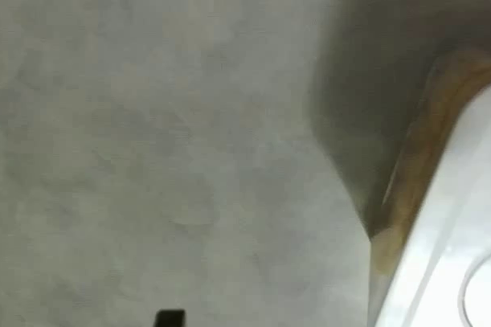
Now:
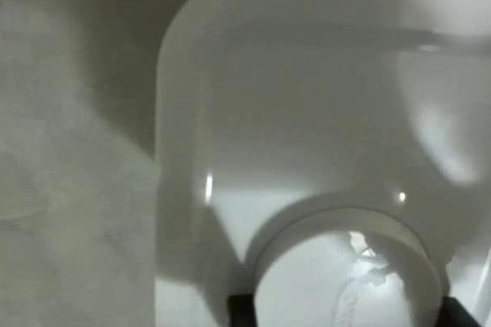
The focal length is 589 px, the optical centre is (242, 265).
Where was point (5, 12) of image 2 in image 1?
[235, 72]
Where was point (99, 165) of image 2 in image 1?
[267, 200]
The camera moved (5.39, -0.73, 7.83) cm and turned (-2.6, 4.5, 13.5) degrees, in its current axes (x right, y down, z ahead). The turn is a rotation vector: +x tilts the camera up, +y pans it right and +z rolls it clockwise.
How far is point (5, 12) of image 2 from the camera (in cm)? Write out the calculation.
Match in image 1: (235, 72)
Lens distortion: small
With the camera's turn undone = (235, 72) rotated by (2.6, -4.5, -13.5) degrees = (139, 53)
Parallax in x = 139 − 5 = 134 px
Pixels from centre = 139 − 242 = -103 px
Depth = (focal length × move right − pixels from centre × move ahead) / parallax = (589 × 5.39 − (-103) × 7.83) / 134 = (3174.71 − (-806.49)) / 134 = 3981.2 / 134 = 29.7 cm
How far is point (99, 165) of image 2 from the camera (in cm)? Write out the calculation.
Match in image 1: (267, 200)
Lens distortion: small
With the camera's turn undone = (267, 200) rotated by (2.6, -4.5, -13.5) degrees = (202, 174)
Parallax in x = 202 − 99 = 103 px
Pixels from centre = 202 − 242 = -40 px
Depth = (focal length × move right − pixels from centre × move ahead) / parallax = (589 × 5.39 − (-40) × 7.83) / 103 = (3174.71 − (-313.2)) / 103 = 3487.91 / 103 = 33.9 cm
